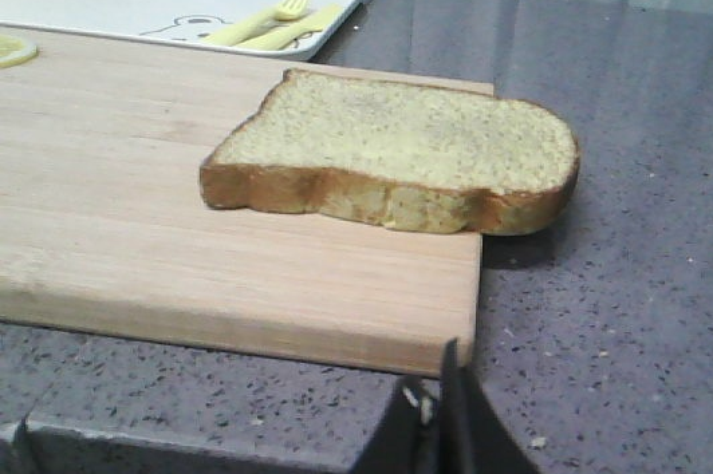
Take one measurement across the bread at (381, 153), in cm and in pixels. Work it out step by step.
True size ~ 14.0 cm
Endpoints: (230, 135), (575, 176)
Size in the image = sqrt((575 - 230)**2 + (176 - 135)**2) = 347 px
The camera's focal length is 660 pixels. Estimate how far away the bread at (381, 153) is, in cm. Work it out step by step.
Depth = focal length * true size / size in the image = 660 * 14.0 / 347 = 26.6 cm
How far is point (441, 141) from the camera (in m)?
0.284
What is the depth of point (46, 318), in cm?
21.1
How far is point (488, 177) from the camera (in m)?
0.256
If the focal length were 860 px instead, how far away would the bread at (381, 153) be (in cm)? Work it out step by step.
Depth = focal length * true size / size in the image = 860 * 14.0 / 347 = 34.7 cm
